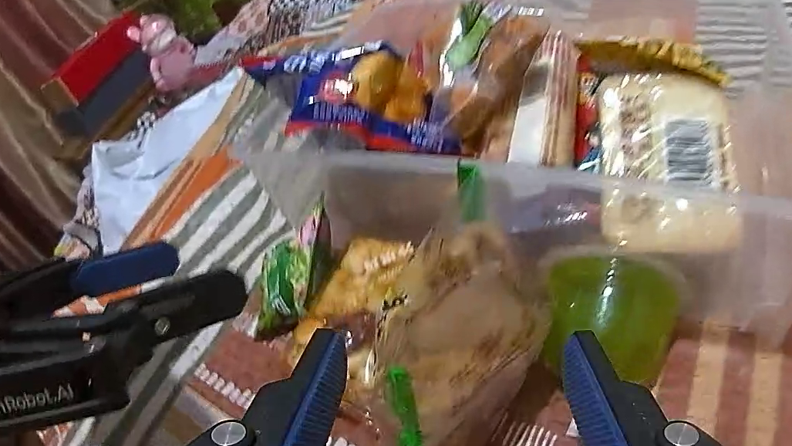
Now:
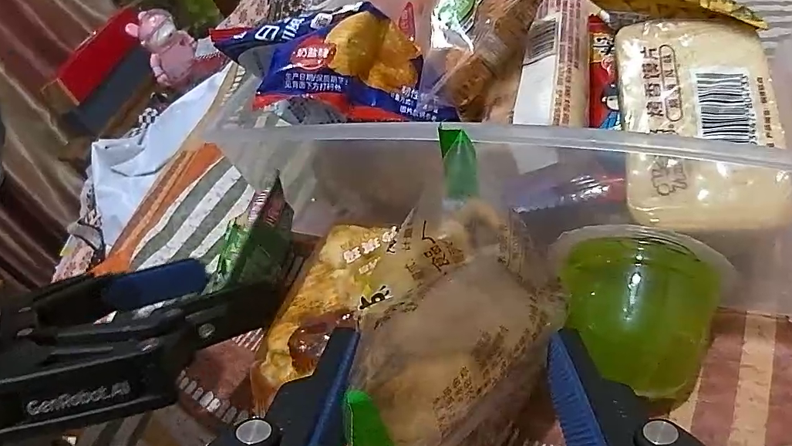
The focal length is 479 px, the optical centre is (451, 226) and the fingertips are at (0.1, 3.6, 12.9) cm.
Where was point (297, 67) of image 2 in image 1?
[324, 100]
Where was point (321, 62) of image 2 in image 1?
[346, 96]
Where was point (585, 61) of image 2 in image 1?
[572, 102]
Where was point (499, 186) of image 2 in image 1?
[497, 211]
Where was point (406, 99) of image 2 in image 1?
[417, 130]
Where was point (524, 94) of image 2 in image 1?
[518, 131]
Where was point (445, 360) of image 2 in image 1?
[454, 354]
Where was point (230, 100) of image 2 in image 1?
[250, 120]
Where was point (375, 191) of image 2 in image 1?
[386, 207]
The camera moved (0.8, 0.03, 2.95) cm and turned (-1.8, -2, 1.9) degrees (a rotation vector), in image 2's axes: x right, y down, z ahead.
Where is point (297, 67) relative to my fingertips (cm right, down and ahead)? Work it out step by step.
Same point in image 1: (324, 100)
Lens distortion: too large to triangulate
Depth by eye ≈ 16.0 cm
Right of the camera ≈ -5.6 cm
Down from the camera ≈ -5.8 cm
Offset = (right, down, depth) − fingertips = (-5.6, -5.8, 16.0) − (0.1, 3.6, 12.9) = (-5.7, -9.4, 3.1) cm
Between the fingers? no
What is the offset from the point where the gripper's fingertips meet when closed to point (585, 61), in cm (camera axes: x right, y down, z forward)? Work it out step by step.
Same point in image 1: (572, 102)
Lens distortion: too large to triangulate
Depth by eye ≈ 17.9 cm
Right of the camera ≈ 5.4 cm
Down from the camera ≈ -6.6 cm
Offset = (right, down, depth) − fingertips = (5.4, -6.6, 17.9) − (0.1, 3.6, 12.9) = (5.3, -10.2, 5.0) cm
Between the fingers? no
